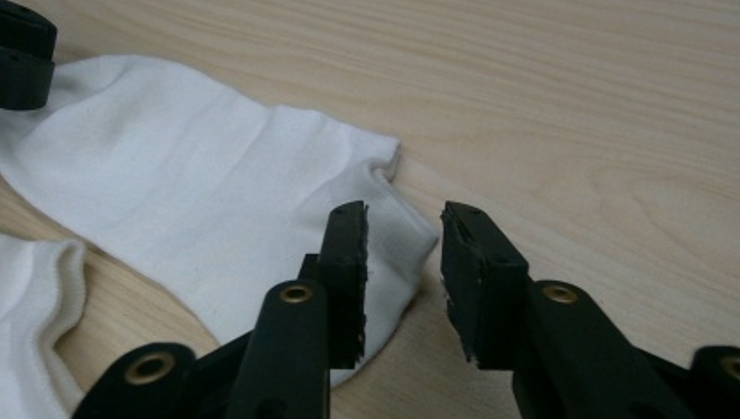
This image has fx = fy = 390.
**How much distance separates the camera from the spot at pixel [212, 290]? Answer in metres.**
~0.107 m

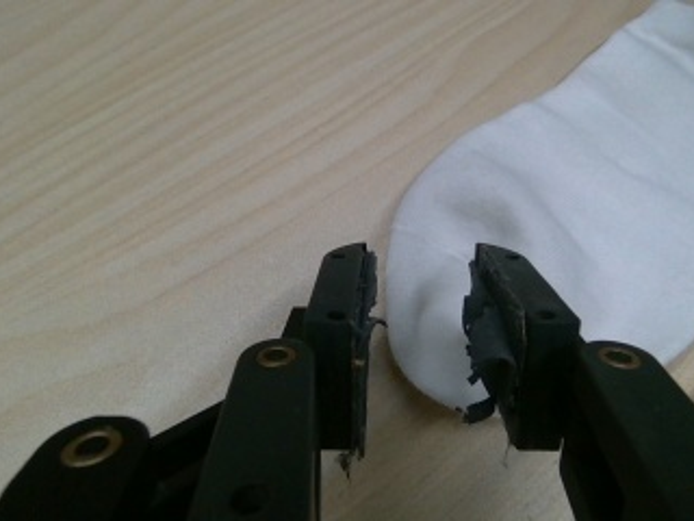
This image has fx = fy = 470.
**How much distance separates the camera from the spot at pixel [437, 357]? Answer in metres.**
~0.096 m

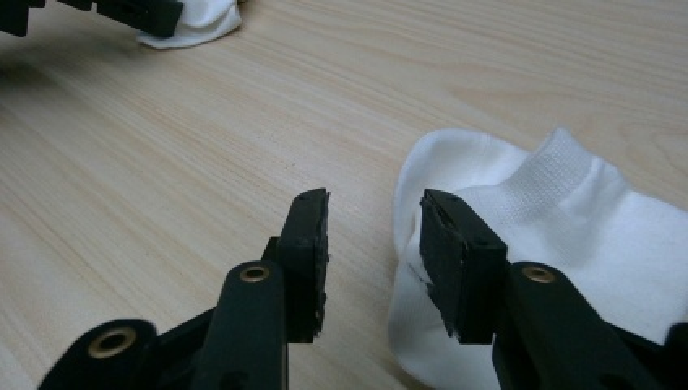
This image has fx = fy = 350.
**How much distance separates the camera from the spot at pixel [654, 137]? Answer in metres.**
~0.153 m

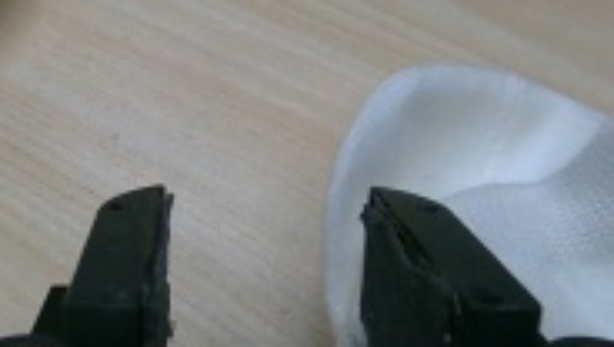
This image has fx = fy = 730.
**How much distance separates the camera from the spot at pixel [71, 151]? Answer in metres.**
~0.154 m

